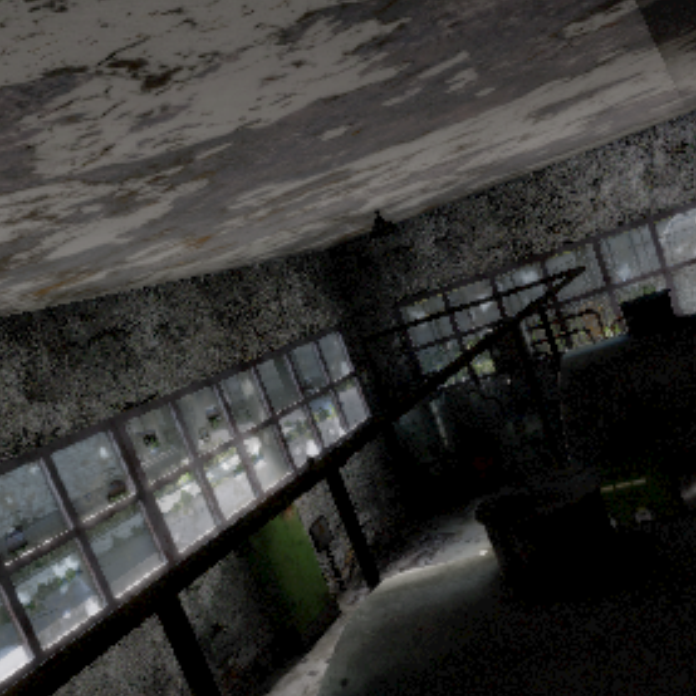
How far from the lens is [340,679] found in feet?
14.9

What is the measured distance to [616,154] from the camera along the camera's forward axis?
17332 millimetres

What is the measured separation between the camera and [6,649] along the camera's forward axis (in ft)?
74.1

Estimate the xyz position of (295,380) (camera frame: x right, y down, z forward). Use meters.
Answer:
(-1.02, 0.74, 17.57)

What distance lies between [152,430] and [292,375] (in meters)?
47.8

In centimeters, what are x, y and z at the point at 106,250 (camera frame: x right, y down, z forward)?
(-243, -99, 895)

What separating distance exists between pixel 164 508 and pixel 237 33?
32.9 meters

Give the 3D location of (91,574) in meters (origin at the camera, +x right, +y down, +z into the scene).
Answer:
(-3.47, 3.19, 11.74)

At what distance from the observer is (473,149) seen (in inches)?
421

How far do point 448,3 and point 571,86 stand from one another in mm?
4399

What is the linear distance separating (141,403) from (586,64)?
8918 millimetres

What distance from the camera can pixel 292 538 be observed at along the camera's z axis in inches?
587

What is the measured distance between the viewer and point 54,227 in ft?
22.6

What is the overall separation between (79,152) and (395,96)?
235 centimetres

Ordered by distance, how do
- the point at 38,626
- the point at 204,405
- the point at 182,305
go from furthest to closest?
the point at 204,405
the point at 38,626
the point at 182,305

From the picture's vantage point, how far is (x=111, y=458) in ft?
147

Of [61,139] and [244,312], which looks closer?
[61,139]

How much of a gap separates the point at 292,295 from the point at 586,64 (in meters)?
11.7

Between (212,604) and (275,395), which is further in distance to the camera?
(275,395)

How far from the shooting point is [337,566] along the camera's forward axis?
16731mm

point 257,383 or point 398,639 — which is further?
point 257,383

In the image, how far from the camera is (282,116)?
18.6 ft

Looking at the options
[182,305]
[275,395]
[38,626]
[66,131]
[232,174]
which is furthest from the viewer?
[275,395]
